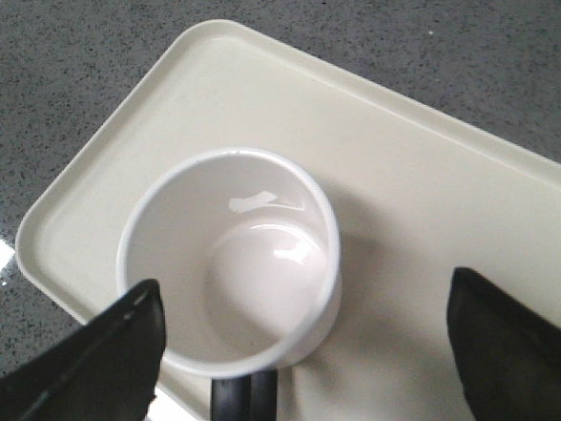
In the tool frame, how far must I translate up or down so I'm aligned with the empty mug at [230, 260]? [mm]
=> You'd move 72 mm down.
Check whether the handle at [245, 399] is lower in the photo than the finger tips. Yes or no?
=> Yes.
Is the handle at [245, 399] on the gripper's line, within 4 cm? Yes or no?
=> No.
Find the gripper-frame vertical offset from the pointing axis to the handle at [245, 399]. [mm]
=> It's 91 mm down.
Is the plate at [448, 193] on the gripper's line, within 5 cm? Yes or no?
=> No.
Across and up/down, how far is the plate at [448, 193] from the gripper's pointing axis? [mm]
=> Move 83 mm right and 34 mm down.
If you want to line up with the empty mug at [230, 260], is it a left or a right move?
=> From what I can see, left.
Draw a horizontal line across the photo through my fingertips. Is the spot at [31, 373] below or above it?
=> In the photo, the spot at [31, 373] is below the fingertips.
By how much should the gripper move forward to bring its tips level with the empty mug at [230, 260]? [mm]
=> The empty mug at [230, 260] is 149 mm ahead.
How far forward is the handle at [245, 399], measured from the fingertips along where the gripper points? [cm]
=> 6.2 cm along the approach axis.
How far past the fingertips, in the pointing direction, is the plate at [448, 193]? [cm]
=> It's 16.2 cm.
